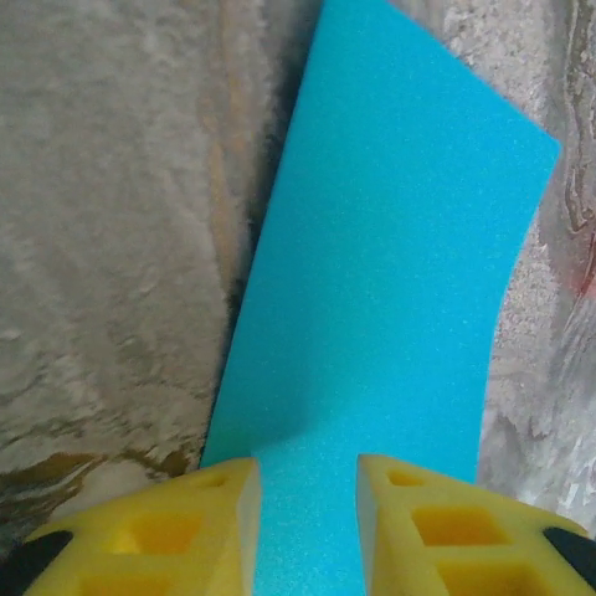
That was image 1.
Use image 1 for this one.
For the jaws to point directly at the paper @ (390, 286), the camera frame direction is up.
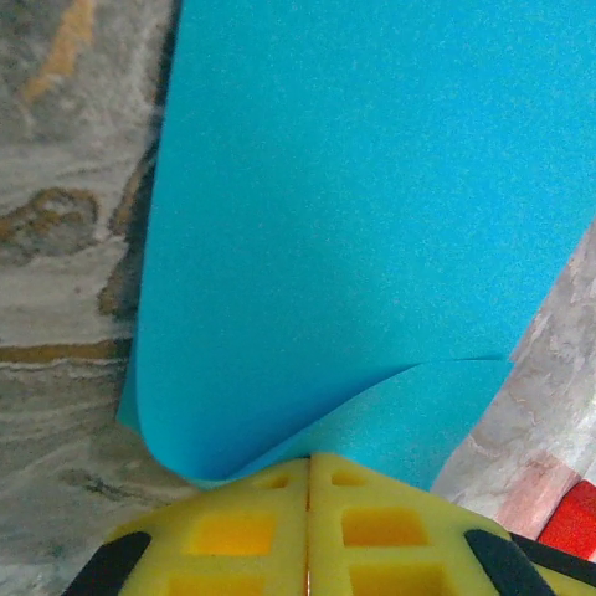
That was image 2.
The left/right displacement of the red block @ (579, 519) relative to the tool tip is 180 millimetres right.
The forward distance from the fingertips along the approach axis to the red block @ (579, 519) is 153 millimetres.
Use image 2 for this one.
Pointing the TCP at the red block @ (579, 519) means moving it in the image down.
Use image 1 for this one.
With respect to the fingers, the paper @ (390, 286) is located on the right.
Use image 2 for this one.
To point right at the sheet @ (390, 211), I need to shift 12 millimetres right and 52 millimetres up.
